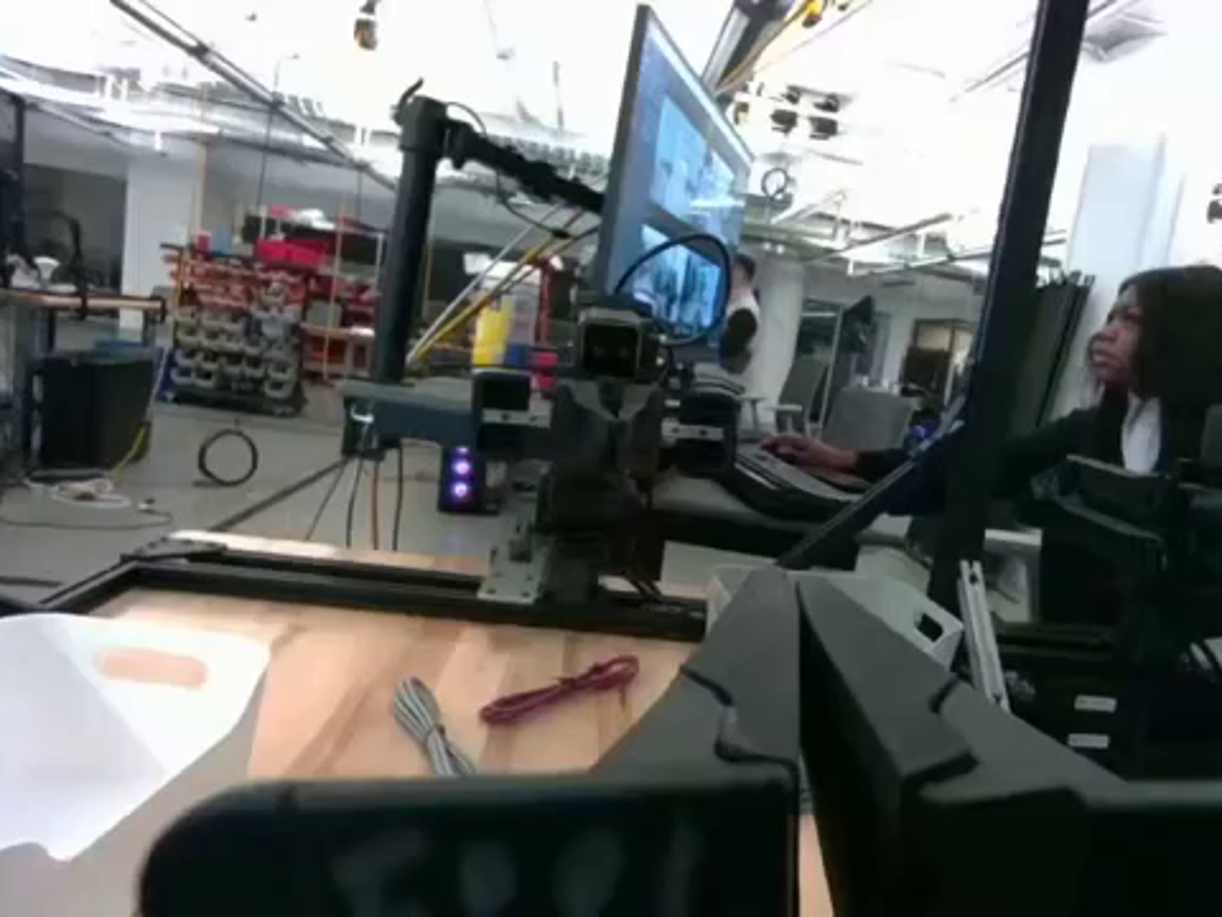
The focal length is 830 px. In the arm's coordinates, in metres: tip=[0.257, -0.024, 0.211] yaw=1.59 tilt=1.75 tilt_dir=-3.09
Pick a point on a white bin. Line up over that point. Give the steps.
White bin: pixel (77, 714)
Going straight down, the gripper lands: below the image
Error right in the image ≈ -0.297 m
Error up in the image ≈ 0.261 m
Image right, in the arm's axes = (cos(yaw), sin(yaw)) = (cos(1.59), sin(1.59)) = (-0.019, 1.000)
Image up, in the arm's axes = (-sin(yaw), cos(yaw)) = (-1.000, -0.019)
Move = error right × image right + error up × image up = -0.297 × (-0.019, 1.000) + 0.261 × (-1.000, -0.019) = (-0.255, -0.302) m
Target = tip + move = (0.257, -0.024) + (-0.255, -0.302) = (0.002, -0.326) m
Length of the move = √((-0.255)² + (-0.302)²) = 0.395 m
Lined up already (within 0.02 m)? 0.395 ≥ 0.02, so no
